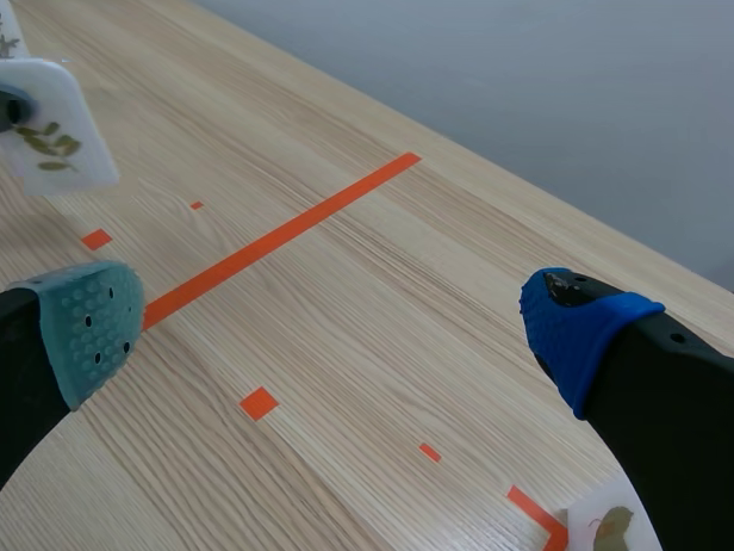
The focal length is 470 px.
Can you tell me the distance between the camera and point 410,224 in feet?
1.52

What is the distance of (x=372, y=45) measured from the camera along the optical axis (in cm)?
90.2

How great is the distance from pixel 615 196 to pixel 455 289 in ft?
3.12

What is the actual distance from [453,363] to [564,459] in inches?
3.98

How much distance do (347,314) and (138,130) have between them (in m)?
0.33

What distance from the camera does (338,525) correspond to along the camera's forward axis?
27.9 cm

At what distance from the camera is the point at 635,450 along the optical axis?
8.4 cm

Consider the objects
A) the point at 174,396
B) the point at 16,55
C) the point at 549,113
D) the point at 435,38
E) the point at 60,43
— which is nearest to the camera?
the point at 174,396

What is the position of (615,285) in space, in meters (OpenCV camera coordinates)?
(0.238, 0.010, 0.440)

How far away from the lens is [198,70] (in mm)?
618

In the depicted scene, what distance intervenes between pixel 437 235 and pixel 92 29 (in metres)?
0.60

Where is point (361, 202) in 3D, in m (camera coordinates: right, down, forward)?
(-0.005, -0.075, 0.477)

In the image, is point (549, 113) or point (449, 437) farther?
point (549, 113)

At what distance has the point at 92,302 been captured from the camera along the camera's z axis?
0.09 m

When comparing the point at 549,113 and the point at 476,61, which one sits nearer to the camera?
the point at 476,61

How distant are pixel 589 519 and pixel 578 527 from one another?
14 mm

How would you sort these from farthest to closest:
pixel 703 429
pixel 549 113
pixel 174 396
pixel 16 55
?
pixel 549 113, pixel 16 55, pixel 174 396, pixel 703 429

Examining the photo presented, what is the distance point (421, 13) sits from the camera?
0.85 metres

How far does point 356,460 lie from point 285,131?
1.267ft

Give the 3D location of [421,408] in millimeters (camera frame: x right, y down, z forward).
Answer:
(39, 95, 335)

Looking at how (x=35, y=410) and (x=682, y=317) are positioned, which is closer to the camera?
(x=35, y=410)

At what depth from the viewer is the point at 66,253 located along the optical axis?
39.0 centimetres

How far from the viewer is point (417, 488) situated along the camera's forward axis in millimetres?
298
